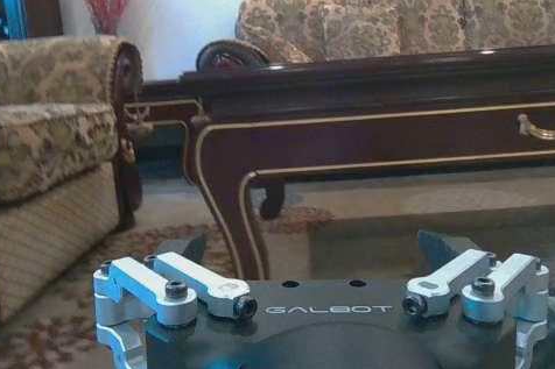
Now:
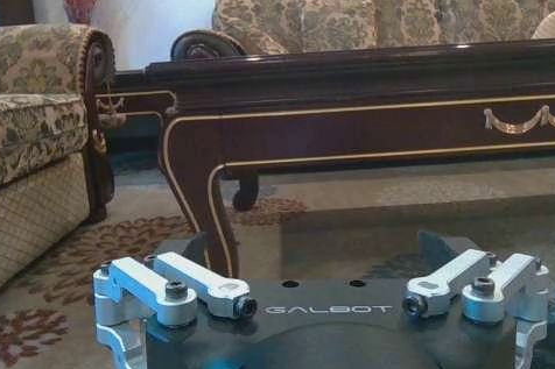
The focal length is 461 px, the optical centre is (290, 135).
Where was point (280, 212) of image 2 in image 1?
[307, 220]
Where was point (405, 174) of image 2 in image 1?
[431, 181]
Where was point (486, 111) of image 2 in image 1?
[521, 117]
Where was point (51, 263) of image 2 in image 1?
[83, 270]
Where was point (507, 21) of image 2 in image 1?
[534, 26]
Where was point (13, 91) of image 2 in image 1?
[46, 101]
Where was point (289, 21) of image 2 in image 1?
[312, 30]
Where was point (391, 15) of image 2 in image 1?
[414, 22]
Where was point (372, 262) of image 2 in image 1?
[401, 270]
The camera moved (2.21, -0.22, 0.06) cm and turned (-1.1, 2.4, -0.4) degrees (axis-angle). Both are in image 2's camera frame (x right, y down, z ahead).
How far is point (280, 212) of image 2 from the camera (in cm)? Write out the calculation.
Same point in image 1: (307, 220)
Lens distortion: small
Without the rotation = (307, 220) rotated by (1.1, -2.4, 0.4) degrees = (287, 211)
Parallax in x = 287 − 280 = 7 px, too small to triangulate
Depth by eye ≈ 157.5 cm
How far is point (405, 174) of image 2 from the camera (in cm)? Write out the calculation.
Same point in image 1: (431, 181)
Lens distortion: small
Without the rotation = (431, 181) rotated by (1.1, -2.4, 0.4) degrees = (410, 172)
Parallax in x = 410 − 405 = 5 px, too small to triangulate
Depth by eye ≈ 197.0 cm
